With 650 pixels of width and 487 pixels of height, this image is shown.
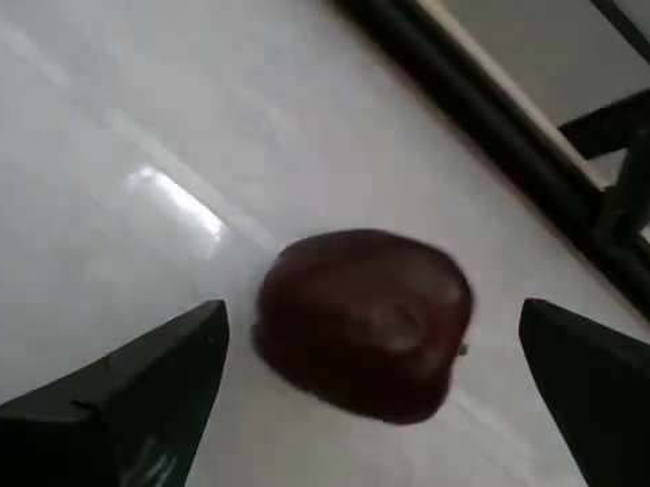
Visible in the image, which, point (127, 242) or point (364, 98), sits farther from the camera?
point (364, 98)

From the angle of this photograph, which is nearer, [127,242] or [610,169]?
[127,242]

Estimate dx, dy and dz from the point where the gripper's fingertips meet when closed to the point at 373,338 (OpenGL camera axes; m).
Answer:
(0.005, -0.014, -0.042)

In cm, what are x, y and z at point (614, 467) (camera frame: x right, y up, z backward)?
(5.0, -3.9, -7.5)

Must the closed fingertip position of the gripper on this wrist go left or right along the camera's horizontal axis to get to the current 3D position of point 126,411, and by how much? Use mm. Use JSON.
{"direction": "left", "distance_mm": 41}

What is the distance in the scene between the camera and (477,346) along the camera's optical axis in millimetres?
228

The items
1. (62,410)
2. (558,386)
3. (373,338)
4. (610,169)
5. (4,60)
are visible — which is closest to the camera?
(62,410)

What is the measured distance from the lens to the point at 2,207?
17.6 centimetres

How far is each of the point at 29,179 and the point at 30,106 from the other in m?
0.032

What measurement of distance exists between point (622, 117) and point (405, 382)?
220mm

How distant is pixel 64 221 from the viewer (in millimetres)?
182

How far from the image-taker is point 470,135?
242 mm

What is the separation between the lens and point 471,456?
0.219 meters

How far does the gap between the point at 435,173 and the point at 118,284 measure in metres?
0.163

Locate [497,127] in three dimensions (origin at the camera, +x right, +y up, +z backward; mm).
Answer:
(94, 63, -237)

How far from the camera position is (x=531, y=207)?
9.74 inches

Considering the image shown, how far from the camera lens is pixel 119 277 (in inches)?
7.30

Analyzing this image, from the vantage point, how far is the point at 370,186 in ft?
0.730

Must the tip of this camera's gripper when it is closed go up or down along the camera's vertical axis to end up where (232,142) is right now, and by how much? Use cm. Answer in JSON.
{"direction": "up", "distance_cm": 6.6}

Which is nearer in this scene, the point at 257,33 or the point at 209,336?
the point at 209,336

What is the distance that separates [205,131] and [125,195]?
4.6cm

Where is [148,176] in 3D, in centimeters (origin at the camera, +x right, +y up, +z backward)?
(-7.8, 3.0, -19.4)

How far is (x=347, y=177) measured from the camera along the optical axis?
22.0 centimetres

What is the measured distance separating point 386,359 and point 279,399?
0.070 m

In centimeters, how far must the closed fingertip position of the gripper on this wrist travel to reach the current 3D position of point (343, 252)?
5.8

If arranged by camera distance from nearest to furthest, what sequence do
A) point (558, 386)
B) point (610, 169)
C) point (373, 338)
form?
point (558, 386)
point (373, 338)
point (610, 169)

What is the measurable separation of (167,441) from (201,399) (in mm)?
14
